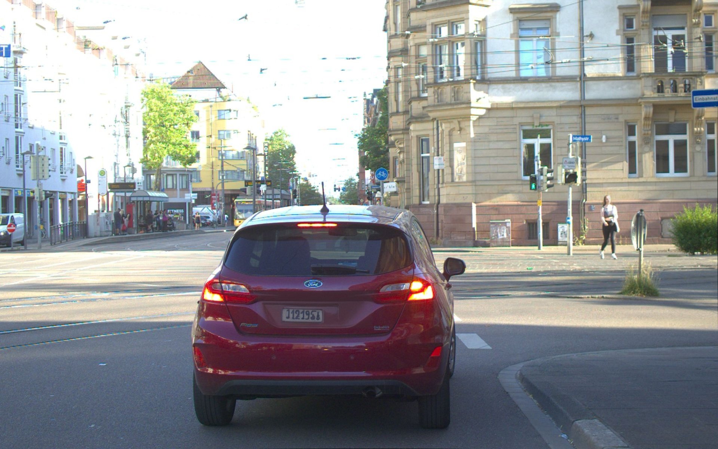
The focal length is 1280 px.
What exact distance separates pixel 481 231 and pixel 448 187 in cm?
620

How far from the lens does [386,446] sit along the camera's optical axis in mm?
8030

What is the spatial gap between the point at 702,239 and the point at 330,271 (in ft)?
109

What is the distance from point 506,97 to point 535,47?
2337mm

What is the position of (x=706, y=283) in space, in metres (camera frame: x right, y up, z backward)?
(6.25, -1.13, -22.87)

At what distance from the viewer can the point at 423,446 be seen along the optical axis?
7975 millimetres

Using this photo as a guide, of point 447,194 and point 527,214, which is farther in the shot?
point 447,194

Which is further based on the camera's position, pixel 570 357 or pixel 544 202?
pixel 544 202

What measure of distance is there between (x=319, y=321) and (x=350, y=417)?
4.99 ft

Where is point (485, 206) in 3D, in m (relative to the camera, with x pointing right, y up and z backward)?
(4.97, 0.52, -49.43)

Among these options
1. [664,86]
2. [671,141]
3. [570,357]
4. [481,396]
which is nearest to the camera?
[481,396]

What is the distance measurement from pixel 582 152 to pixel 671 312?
22.4 m

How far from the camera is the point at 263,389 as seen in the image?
25.2 ft

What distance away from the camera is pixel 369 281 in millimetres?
7709

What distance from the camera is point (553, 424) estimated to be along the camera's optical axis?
8.84 meters

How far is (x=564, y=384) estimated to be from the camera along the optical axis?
10.2 meters

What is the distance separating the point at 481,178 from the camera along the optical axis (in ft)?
162

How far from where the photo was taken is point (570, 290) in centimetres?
2184

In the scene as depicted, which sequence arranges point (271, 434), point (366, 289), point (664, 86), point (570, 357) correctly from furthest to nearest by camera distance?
point (664, 86), point (570, 357), point (271, 434), point (366, 289)

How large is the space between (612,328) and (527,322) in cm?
111

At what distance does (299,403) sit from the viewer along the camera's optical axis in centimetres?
765

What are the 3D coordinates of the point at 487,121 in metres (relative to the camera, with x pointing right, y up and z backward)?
(5.05, 3.77, -49.47)

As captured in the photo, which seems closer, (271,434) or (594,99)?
(271,434)
